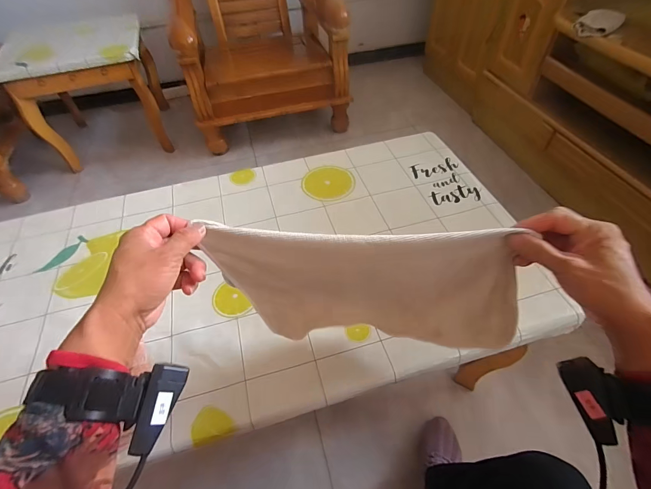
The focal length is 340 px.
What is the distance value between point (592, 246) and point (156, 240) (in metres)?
0.402

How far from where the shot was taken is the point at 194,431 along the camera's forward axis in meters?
0.425

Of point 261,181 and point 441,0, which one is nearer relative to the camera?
point 261,181

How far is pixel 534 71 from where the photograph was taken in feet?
4.429

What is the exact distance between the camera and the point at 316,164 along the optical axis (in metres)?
0.784

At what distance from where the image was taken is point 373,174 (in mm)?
744

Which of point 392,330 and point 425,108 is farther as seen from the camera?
point 425,108

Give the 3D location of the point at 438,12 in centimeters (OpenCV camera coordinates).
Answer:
(62.1, -127.7, 188.3)

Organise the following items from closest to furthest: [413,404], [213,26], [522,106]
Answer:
[413,404] < [522,106] < [213,26]

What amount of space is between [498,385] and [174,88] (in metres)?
2.262

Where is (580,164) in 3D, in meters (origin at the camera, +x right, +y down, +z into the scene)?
(0.920, -0.288, 1.233)

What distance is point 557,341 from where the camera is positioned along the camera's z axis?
0.997 metres

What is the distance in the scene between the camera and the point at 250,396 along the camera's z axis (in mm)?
456

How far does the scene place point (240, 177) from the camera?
75.8 cm

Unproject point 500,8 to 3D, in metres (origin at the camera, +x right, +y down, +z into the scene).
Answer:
(0.763, -1.025, 1.489)

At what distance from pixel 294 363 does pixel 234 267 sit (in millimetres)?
184

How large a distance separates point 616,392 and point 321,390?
1.024 feet

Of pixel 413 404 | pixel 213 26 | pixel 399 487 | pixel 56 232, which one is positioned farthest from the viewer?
pixel 213 26

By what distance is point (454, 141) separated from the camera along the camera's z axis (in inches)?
66.27

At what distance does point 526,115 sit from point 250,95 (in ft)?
3.997

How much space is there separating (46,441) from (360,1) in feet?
8.888

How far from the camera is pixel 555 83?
51.52 inches

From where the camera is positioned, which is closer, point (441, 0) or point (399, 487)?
point (399, 487)
